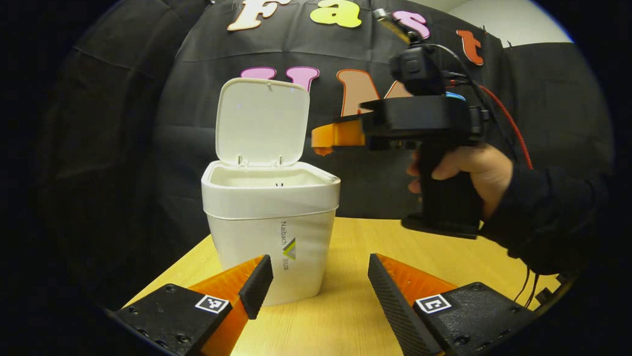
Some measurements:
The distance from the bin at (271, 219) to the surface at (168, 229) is 96 cm.
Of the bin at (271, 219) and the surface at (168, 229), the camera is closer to the bin at (271, 219).
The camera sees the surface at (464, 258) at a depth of 41 cm.
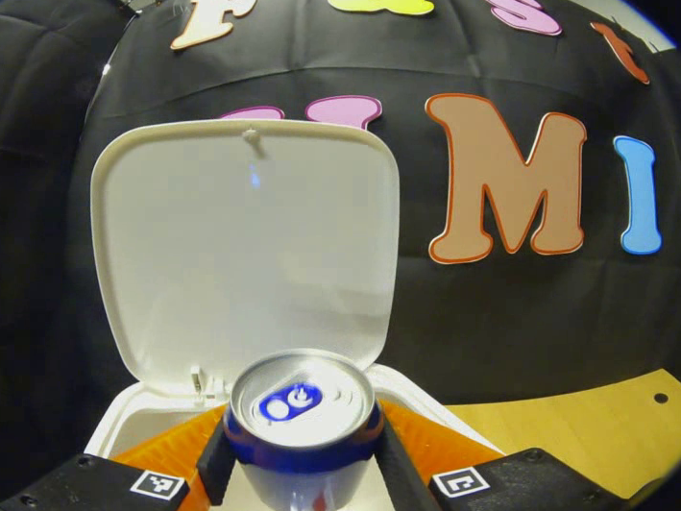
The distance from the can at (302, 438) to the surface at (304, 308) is 10 cm.
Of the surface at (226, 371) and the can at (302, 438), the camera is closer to the can at (302, 438).
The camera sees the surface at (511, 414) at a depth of 44 cm.
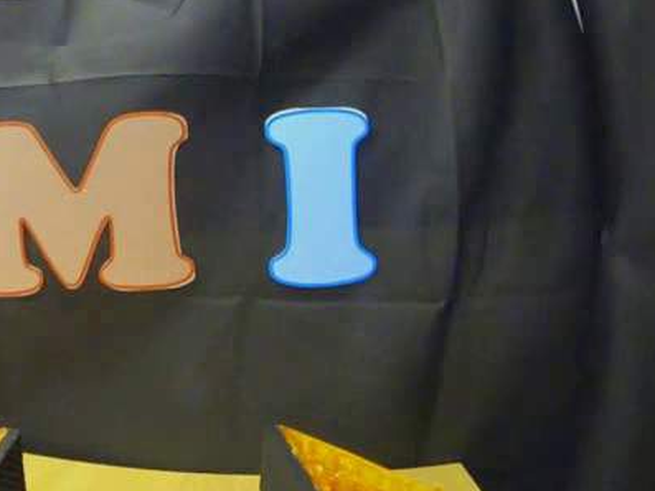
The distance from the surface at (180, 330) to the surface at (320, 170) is 33 cm.
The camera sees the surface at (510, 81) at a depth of 85 cm.
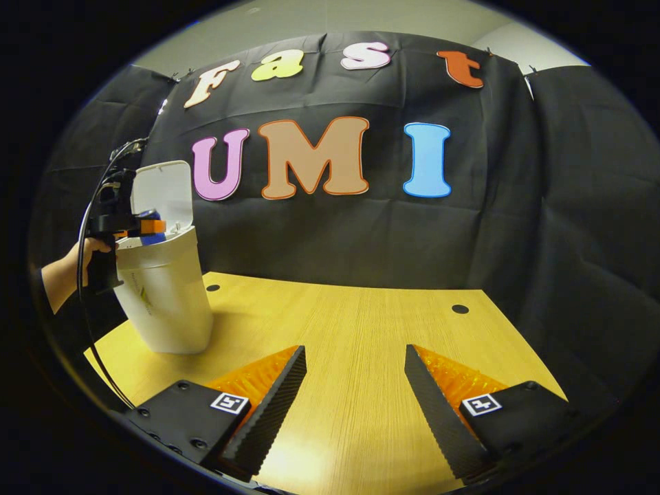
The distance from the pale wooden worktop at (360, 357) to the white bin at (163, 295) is 41 cm.
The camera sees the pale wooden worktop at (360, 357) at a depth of 40 cm.
